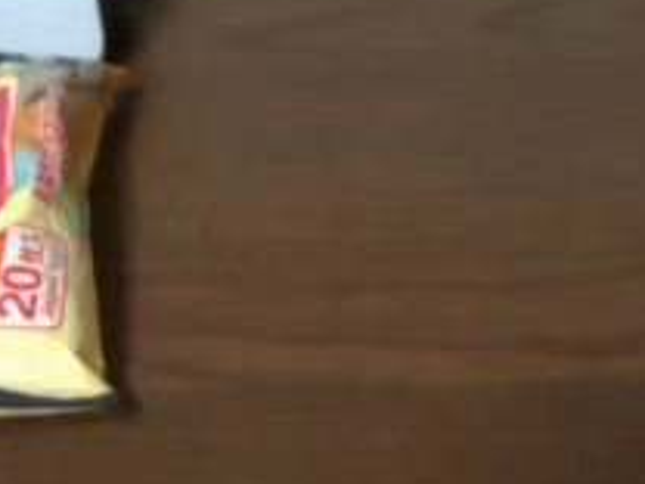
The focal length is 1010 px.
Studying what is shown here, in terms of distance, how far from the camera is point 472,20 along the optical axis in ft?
1.707

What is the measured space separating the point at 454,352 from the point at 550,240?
0.067 m

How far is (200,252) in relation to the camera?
15.40 inches

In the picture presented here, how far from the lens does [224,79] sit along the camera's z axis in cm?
49.7

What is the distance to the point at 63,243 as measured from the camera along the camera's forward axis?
0.339 m

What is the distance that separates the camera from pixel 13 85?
40.1 cm

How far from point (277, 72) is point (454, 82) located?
0.089 metres

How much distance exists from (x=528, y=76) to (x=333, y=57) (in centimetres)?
10.0

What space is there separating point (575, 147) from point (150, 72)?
0.219 meters

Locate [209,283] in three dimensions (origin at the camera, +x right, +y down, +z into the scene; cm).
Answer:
(-3.9, 1.4, 37.5)

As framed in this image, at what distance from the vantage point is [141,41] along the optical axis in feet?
1.765

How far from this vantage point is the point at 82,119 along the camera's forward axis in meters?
0.414

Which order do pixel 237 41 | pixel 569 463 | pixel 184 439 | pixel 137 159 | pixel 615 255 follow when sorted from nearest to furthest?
pixel 569 463, pixel 184 439, pixel 615 255, pixel 137 159, pixel 237 41

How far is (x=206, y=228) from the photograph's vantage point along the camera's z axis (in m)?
0.403

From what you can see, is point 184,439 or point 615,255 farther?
point 615,255

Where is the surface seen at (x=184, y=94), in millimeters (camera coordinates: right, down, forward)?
(-65, -71, 490)

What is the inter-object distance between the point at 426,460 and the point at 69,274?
125mm

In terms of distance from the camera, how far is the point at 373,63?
49.4 cm

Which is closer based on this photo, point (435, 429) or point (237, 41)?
point (435, 429)

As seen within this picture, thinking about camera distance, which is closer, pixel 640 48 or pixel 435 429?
pixel 435 429

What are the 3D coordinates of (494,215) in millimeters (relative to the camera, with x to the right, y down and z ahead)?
(67, -10, 387)

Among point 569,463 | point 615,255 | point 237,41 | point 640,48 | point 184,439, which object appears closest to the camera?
point 569,463

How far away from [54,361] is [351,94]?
0.212 m
